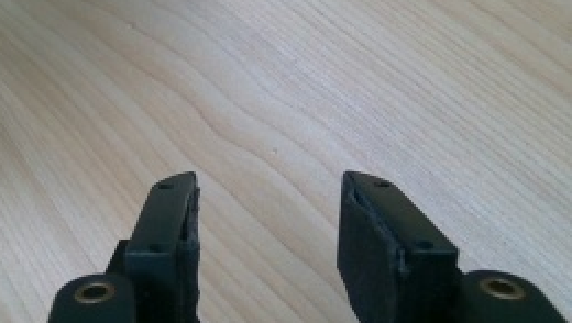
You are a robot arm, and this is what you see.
- What's the depth of the point at (14, 159) in this frame? Give it in m.
- About 0.190 meters.
- what depth is the point at (559, 251) at
Give it in m.
- About 0.175 meters.
- farther from camera: the point at (566, 40) or the point at (36, 249)?
- The point at (566, 40).
- Looking at this photo, would you say the point at (34, 51) is nearer to the camera than the point at (49, 218)? (yes/no)
- No.
- Tell me the distance between the camera and the point at (425, 150). Give it in m.
- About 0.191 meters.
- Measure the point at (34, 51) to the point at (566, 40), straight line. Give it in m.
- About 0.229 meters.
- how far is the point at (36, 249) from the point at (14, 159) in real life
Give it in m.
- About 0.042 meters.
- Report the point-to-point distance between the point at (425, 150) and the point at (559, 251). Give it in m.
- About 0.056 meters.
